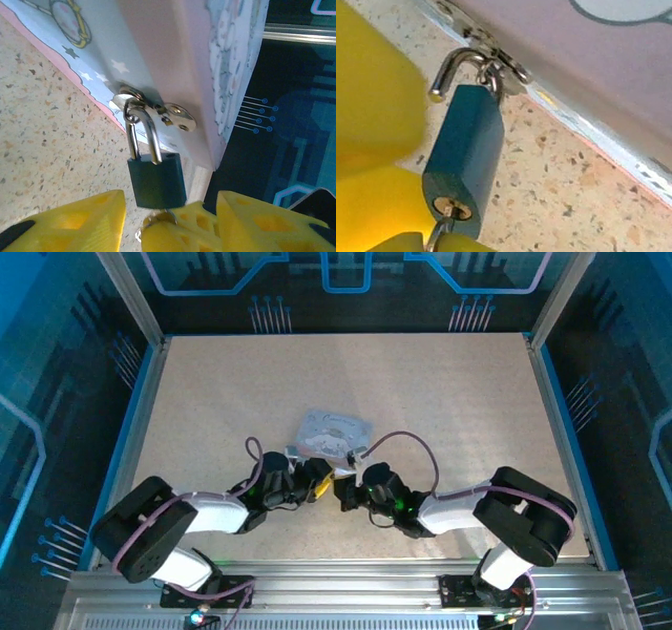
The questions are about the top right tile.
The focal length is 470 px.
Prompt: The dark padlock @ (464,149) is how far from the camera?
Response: 9.2 centimeters

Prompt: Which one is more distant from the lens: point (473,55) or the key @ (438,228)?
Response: Point (473,55)

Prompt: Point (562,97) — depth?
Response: 10.7 centimeters

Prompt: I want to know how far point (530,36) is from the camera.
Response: 9.0 centimeters

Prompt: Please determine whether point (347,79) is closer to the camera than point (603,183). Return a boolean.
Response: True

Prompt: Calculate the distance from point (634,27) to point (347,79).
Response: 4.8 centimeters

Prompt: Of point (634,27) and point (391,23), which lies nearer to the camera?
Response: Point (634,27)

